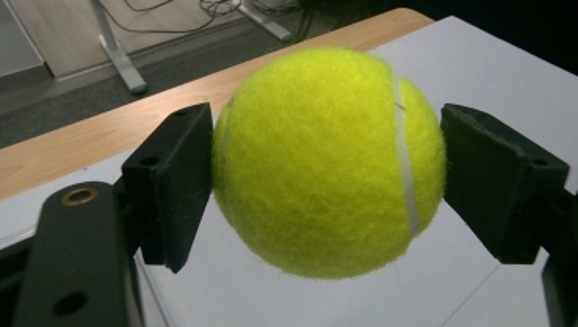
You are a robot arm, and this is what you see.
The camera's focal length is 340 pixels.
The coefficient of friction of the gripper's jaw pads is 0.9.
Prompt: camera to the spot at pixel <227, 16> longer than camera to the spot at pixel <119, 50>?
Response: yes

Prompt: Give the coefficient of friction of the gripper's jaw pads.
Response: 0.9

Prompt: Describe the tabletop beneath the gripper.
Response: It is a light wooden tabletop mostly covered by white sheets.

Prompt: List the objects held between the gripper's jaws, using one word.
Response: Ball

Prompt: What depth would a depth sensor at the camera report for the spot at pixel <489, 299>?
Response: Estimated at 257 mm.

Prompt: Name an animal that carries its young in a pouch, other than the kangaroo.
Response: A wombat carries its young in a pouch.

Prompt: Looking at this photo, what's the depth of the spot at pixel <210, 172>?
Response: 101 mm.

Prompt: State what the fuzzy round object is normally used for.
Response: It is normally hit back and forth with rackets in a game of tennis.

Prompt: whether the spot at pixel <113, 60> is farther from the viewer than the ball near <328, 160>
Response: yes

